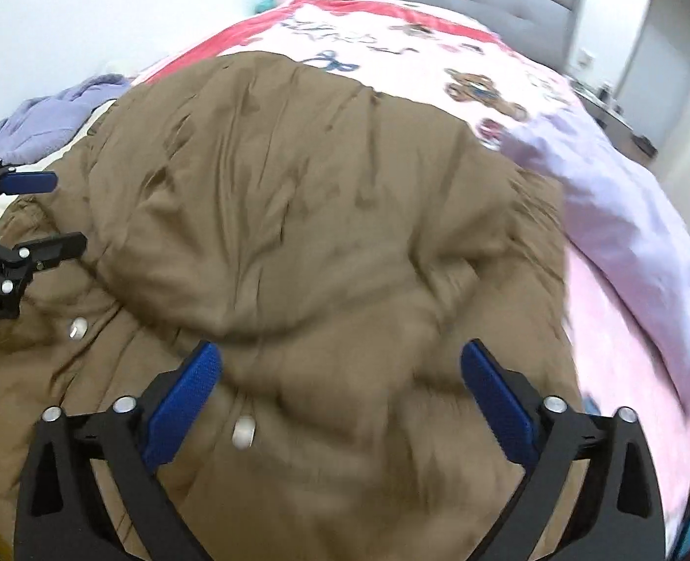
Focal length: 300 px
Estimate, in the real 3D scene, the distance from the coat at pixel (317, 204) to the snap at pixel (244, 432). Answer in cm.
13.5 cm.
Work out how far the point at (258, 453) is from the point at (401, 520). Answer in cm.
8.6 cm.
Please give distance of the point at (238, 153) from the point at (477, 30). Answer in cm.
140.3 cm.
